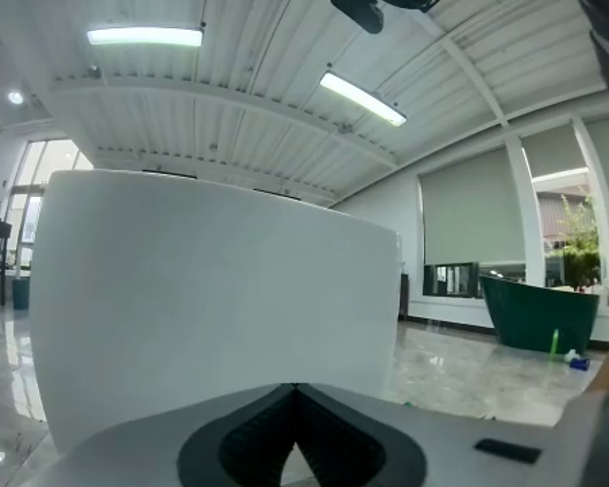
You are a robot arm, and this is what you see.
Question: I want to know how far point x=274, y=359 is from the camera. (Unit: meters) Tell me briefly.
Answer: Around 0.30 m.

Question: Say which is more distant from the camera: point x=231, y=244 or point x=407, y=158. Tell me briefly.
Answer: Point x=407, y=158 is the more distant one.

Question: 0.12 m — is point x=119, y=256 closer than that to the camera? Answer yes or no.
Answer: No.

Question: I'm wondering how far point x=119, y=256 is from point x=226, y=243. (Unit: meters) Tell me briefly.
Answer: Around 0.16 m.

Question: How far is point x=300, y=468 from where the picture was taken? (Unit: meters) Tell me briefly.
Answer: Looks like 0.26 m.

